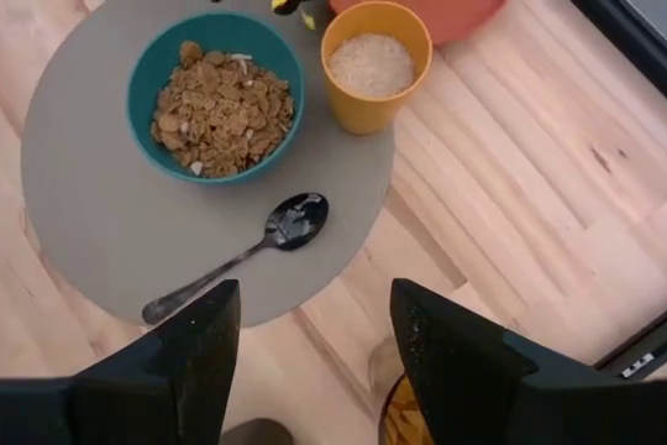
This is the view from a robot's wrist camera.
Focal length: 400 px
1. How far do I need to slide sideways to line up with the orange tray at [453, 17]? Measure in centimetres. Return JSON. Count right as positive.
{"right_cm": 15.3}
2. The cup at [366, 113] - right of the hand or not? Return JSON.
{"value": true}
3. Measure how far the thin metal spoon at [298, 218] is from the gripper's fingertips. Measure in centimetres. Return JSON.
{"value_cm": 24.5}
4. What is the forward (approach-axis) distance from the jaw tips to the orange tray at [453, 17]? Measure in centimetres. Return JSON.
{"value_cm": 33.0}
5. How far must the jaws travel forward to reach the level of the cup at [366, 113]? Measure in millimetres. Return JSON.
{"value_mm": 236}
